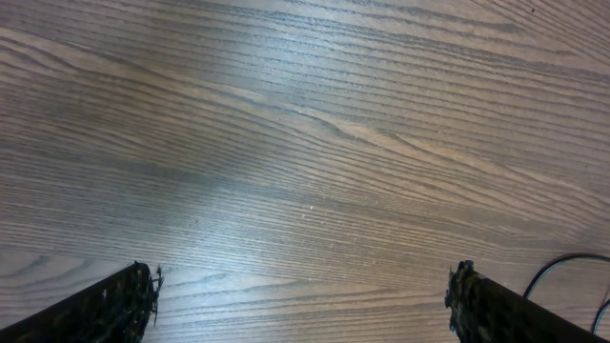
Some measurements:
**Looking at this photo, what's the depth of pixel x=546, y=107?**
30.9 cm

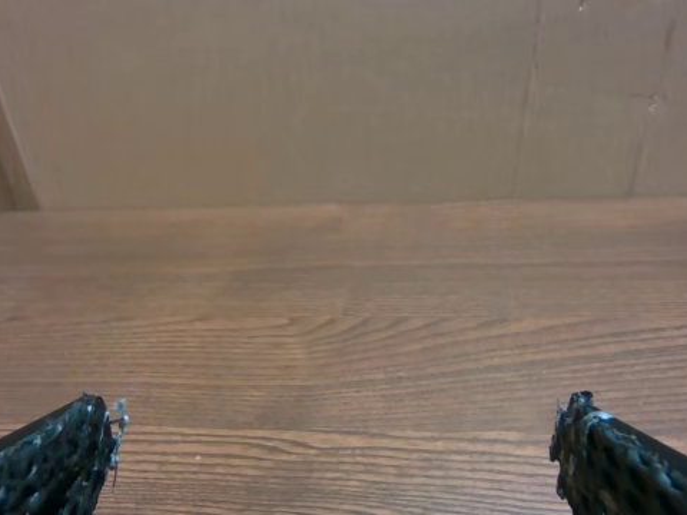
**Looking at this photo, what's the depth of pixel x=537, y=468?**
26.5 cm

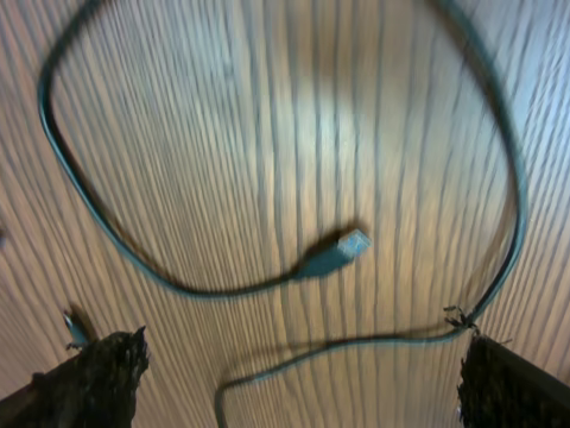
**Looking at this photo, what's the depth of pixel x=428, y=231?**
19.0 cm

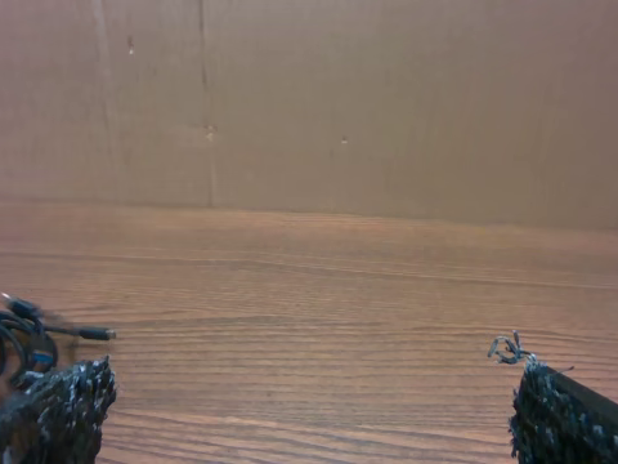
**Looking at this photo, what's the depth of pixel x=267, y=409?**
30.7 cm

